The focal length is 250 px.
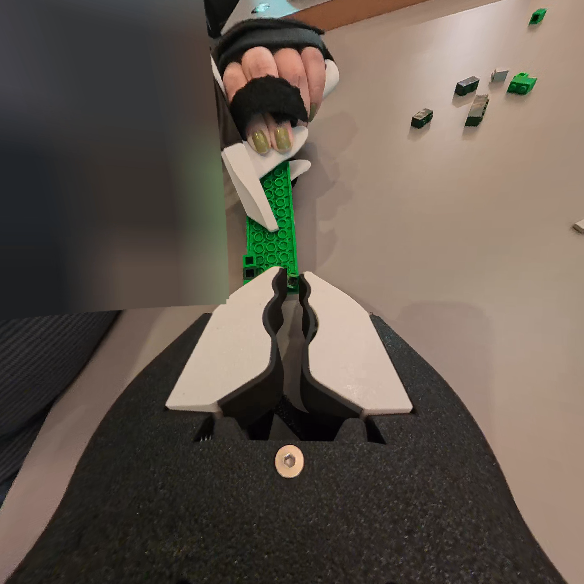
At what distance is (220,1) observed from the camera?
0.76 meters

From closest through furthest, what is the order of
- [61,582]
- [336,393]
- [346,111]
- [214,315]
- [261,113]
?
1. [61,582]
2. [336,393]
3. [214,315]
4. [261,113]
5. [346,111]

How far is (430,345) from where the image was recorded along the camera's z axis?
14.1 centimetres

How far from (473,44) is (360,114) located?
152 mm

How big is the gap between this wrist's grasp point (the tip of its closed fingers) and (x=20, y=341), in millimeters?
176

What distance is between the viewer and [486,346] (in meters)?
0.13

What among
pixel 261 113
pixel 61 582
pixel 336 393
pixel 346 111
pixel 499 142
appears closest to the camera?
pixel 61 582

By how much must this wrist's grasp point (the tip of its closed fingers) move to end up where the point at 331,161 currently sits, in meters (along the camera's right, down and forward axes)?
(0.038, -0.117, 0.093)

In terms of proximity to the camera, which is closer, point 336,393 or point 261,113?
point 336,393

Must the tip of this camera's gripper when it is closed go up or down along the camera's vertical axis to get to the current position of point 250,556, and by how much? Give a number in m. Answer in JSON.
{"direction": "down", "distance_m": 0.051}

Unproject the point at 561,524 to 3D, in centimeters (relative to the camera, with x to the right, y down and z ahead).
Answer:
(10.9, 9.4, 9.9)

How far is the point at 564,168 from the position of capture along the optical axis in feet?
0.56

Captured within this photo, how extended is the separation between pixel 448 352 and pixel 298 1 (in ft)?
1.85

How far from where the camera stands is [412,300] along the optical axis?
155mm

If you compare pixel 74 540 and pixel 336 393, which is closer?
pixel 74 540

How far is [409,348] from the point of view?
0.08 m

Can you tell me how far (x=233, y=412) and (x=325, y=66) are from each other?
23.0 cm

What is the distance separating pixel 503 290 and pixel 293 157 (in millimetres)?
215

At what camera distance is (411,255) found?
0.17m

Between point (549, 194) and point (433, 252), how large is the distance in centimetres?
8.7

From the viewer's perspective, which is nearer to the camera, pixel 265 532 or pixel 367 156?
pixel 265 532

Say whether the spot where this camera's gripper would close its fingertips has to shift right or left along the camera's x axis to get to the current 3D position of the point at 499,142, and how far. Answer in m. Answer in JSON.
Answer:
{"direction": "right", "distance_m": 0.167}

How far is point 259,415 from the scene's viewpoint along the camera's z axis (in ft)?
0.24

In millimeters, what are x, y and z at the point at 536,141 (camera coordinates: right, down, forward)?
(189, -116, 189)

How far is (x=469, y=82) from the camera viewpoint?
0.23 meters

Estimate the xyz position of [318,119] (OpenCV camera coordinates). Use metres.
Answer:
(0.030, -0.194, 0.275)

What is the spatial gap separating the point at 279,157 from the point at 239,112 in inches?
1.33
